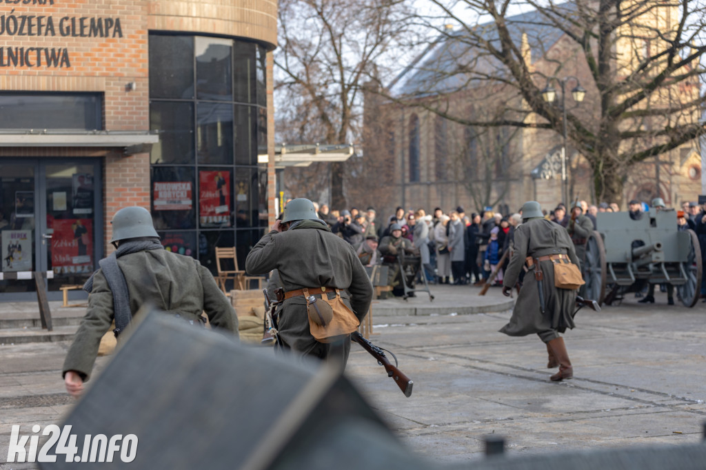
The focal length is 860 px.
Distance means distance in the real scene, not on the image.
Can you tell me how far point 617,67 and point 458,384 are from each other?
799 inches

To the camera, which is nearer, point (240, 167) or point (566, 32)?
point (240, 167)

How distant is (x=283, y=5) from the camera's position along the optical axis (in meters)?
32.3

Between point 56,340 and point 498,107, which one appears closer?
point 56,340

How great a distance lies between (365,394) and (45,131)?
44.2ft

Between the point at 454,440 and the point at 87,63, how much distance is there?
11.3m

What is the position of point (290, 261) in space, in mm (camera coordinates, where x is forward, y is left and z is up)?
(5840, 422, -179)

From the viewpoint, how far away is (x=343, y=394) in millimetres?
1089

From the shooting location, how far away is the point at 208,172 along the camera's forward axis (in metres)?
15.8

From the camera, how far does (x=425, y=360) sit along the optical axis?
32.3ft

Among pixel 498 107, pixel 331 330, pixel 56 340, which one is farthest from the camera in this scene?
pixel 498 107

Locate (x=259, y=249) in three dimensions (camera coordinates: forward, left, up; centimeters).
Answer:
(599, 65, -10)

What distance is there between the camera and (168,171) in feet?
50.8

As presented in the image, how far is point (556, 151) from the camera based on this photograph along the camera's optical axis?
4341 centimetres

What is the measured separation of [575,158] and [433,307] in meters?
36.7

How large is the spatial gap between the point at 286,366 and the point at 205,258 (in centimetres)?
1488

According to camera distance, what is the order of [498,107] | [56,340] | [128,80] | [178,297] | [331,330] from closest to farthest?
1. [178,297]
2. [331,330]
3. [56,340]
4. [128,80]
5. [498,107]

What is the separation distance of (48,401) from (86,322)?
3.91 metres

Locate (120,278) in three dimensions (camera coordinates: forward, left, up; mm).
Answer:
(4184, 1126, -212)

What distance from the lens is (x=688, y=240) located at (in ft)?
49.1

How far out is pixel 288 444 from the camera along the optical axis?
1.06 metres

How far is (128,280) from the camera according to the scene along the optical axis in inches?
165
